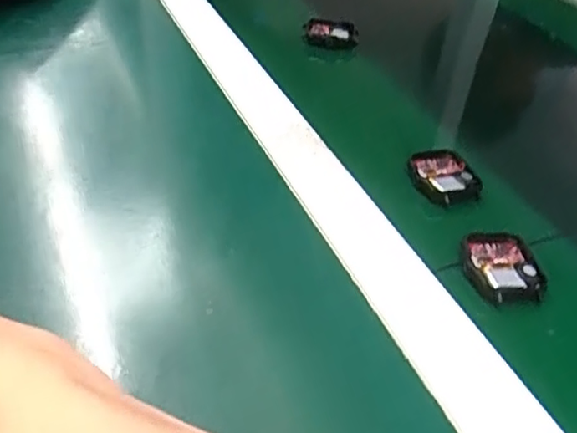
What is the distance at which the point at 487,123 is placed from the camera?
4.464 feet

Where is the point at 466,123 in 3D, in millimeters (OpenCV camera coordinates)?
(390, -205, 1329)

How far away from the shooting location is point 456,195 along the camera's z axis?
37.2 cm

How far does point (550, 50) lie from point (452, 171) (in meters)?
0.934

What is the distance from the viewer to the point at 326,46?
20.49 inches

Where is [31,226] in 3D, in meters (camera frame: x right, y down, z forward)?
(-0.139, 0.005, 0.328)

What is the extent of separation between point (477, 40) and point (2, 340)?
2.610 ft

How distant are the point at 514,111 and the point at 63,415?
1.350m

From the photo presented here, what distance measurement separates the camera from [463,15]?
84.2cm

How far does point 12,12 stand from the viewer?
0.525 meters

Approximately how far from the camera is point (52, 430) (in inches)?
7.37

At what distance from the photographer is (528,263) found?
32.4 cm

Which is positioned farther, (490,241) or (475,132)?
(475,132)

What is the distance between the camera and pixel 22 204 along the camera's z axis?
0.338 meters

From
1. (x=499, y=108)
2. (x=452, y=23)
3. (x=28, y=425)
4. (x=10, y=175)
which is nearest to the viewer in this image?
(x=28, y=425)

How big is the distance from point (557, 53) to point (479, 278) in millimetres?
1052

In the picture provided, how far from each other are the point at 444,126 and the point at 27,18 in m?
0.649

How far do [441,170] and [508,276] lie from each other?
3.69 inches

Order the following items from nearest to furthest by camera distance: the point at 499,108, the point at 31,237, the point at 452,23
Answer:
the point at 31,237
the point at 452,23
the point at 499,108

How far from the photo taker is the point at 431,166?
0.387m

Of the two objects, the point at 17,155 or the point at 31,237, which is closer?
the point at 31,237

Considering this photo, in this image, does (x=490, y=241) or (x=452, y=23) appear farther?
(x=452, y=23)

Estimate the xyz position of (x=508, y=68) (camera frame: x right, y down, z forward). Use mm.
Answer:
(436, -295, 1201)
